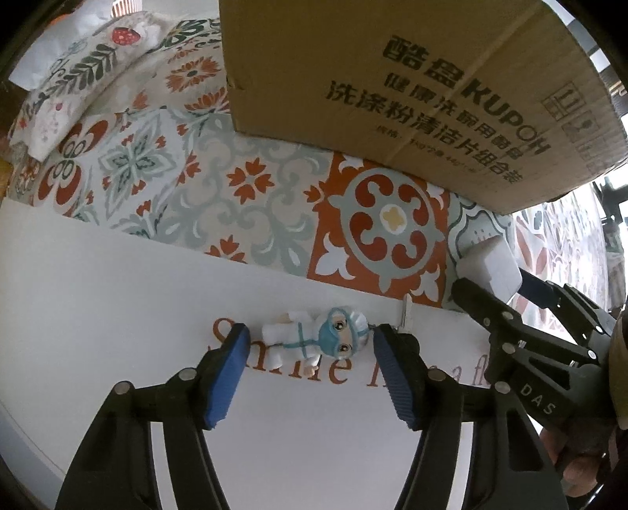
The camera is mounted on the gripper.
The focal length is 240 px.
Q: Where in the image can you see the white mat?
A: (118, 314)
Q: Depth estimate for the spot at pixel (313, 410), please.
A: It's about 12.2 cm away.
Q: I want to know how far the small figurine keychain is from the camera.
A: 10.7 cm or so.
